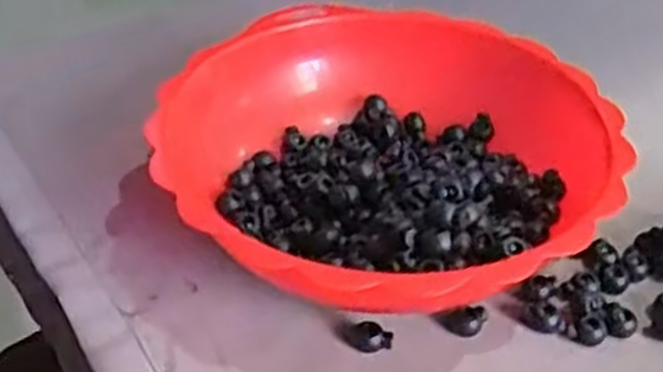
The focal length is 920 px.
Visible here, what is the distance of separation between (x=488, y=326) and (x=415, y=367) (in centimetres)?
4.7

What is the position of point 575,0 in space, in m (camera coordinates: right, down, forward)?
(0.239, -0.181, 0.901)

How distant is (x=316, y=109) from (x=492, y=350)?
189mm

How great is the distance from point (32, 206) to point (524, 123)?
295mm

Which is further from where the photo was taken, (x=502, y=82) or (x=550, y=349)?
(x=502, y=82)

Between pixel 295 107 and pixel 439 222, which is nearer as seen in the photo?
pixel 439 222

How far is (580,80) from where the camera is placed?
538mm

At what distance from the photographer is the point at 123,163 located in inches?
22.45

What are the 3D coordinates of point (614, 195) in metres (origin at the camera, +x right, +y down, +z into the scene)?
(0.136, 0.005, 0.442)

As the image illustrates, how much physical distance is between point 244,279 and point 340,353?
0.07 metres

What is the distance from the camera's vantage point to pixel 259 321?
0.46 m

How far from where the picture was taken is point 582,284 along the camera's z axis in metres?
0.48

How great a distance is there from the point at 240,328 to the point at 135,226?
0.336ft

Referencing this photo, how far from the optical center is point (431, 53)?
564 millimetres

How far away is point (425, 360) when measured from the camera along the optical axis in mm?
448

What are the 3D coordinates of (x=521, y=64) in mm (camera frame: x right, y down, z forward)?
(114, -72, 549)

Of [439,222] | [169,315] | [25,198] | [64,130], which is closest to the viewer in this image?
[439,222]

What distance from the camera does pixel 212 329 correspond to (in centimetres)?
45.9

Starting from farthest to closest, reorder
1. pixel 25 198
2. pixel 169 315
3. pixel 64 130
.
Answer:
pixel 64 130 > pixel 25 198 > pixel 169 315

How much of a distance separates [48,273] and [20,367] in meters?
0.45

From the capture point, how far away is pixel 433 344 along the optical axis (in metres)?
0.46

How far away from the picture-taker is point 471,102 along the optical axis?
56.4cm

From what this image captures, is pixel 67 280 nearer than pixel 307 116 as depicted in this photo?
Yes
